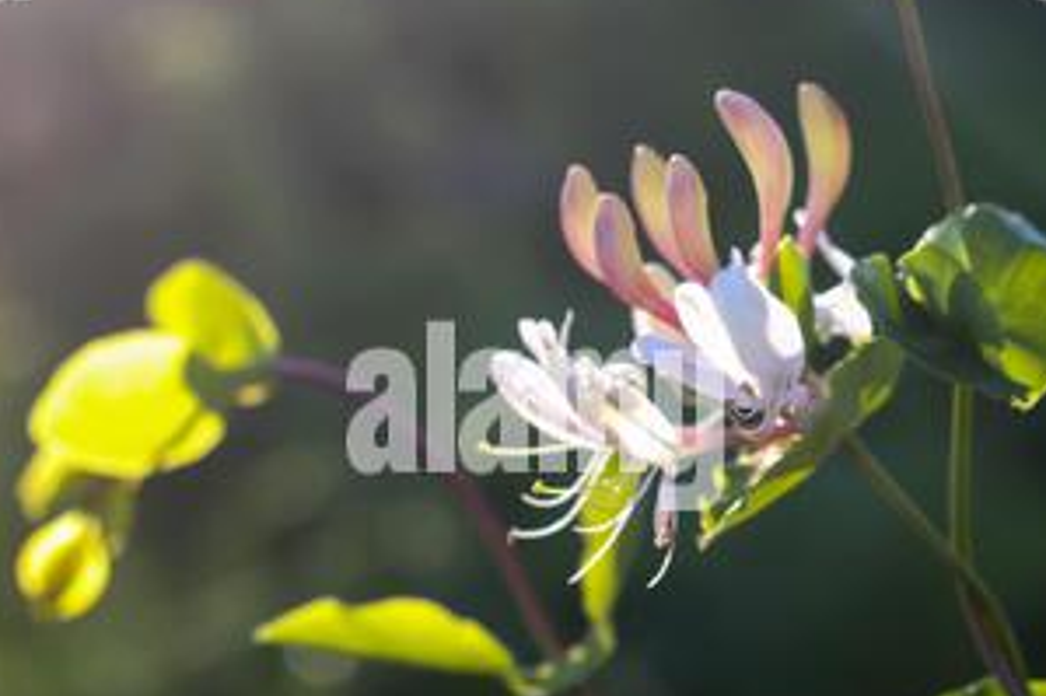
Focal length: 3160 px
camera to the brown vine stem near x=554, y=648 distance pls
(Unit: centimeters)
I'd estimate 41.0 cm.
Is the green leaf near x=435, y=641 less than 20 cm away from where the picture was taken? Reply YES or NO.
NO
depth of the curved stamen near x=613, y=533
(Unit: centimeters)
That's 37.2 cm.
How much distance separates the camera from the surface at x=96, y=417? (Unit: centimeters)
I'd estimate 41.6 cm.
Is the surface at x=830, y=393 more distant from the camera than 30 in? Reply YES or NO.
NO
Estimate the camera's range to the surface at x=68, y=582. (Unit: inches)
That's 16.3 in.
